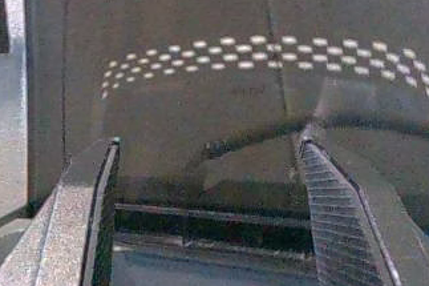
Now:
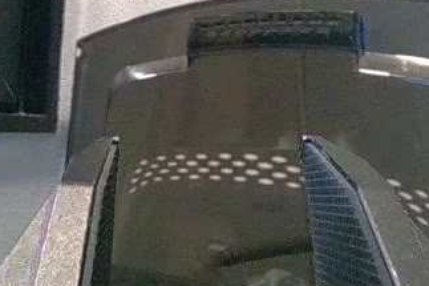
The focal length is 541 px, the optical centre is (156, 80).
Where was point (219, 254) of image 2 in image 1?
[203, 148]
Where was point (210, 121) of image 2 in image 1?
[179, 10]
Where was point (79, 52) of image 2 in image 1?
out of view
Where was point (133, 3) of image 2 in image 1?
out of view
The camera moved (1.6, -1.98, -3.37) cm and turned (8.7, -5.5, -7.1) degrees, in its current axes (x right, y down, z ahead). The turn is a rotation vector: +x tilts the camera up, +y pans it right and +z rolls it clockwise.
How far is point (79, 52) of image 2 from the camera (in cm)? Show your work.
In image 1: out of view, so can't triangulate
Depth by eye ≈ 53.8 cm
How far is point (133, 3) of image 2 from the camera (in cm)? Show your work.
In image 1: out of view, so can't triangulate
Depth by eye ≈ 71.9 cm
